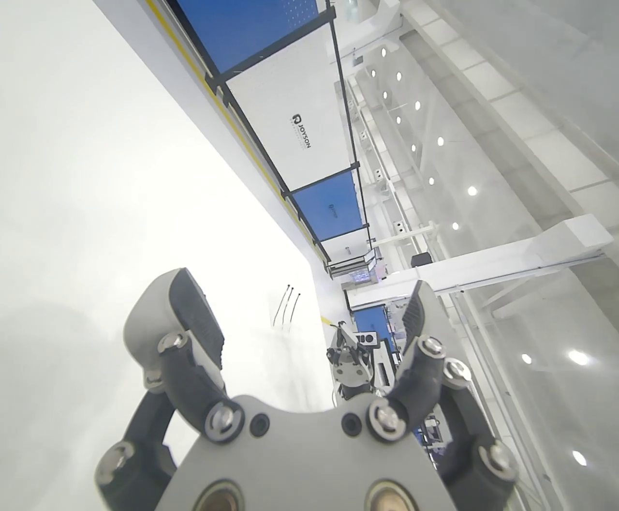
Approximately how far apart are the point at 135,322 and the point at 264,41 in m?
1.875

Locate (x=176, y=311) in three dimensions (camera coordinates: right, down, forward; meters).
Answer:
(-0.047, 0.022, 0.083)

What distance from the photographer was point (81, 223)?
174mm

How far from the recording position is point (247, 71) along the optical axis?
56.14 inches

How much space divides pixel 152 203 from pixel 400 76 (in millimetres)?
6119

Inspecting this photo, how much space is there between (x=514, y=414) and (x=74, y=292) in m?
5.762

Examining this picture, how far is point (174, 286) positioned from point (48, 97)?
0.213 metres

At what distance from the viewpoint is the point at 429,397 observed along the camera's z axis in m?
0.065

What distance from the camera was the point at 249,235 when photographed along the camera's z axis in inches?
18.58

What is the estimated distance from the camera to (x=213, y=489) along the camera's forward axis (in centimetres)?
4.7

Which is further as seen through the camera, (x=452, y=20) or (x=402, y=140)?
(x=402, y=140)

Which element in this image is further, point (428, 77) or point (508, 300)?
point (428, 77)

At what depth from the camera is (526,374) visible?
3429 mm

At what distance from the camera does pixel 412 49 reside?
428.5 cm

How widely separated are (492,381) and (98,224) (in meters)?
5.543

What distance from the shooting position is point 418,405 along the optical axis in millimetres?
64

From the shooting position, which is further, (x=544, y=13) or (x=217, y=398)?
(x=544, y=13)

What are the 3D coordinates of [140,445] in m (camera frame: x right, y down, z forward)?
(-0.049, 0.059, 0.067)

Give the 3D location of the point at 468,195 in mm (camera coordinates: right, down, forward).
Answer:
(2896, -1037, 3701)

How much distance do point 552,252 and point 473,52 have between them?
3.010 meters

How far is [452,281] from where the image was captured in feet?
9.578

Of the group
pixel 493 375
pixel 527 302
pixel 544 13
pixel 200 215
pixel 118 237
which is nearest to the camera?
pixel 118 237

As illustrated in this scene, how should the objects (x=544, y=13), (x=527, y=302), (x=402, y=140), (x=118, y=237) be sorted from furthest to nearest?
1. (x=402, y=140)
2. (x=527, y=302)
3. (x=544, y=13)
4. (x=118, y=237)
